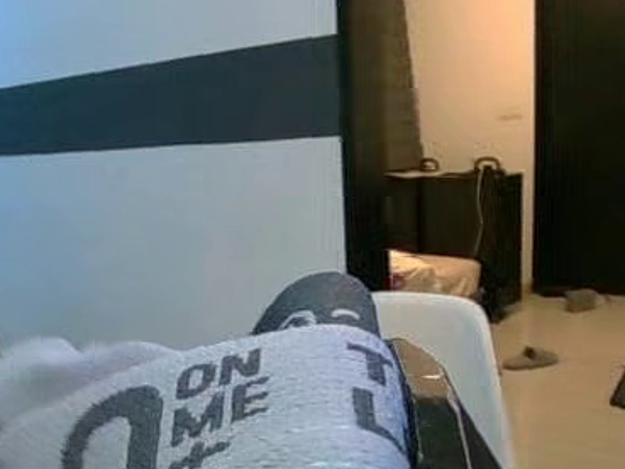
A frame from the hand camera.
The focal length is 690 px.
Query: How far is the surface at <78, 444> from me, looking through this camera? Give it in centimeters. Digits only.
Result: 7.5
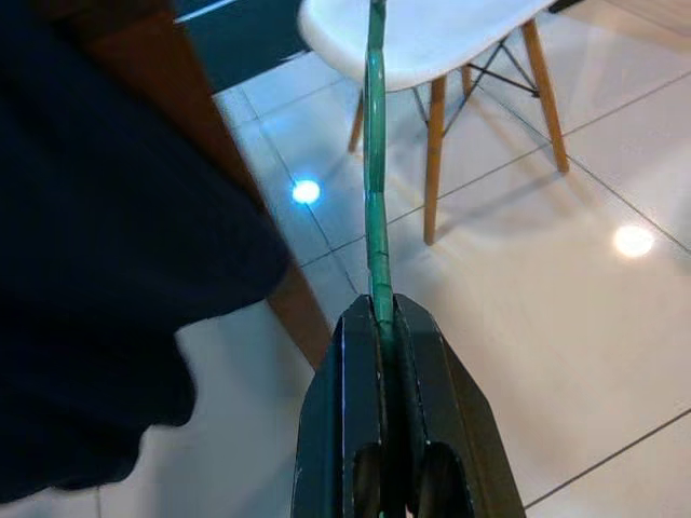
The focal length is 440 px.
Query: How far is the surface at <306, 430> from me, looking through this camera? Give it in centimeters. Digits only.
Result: 7.2
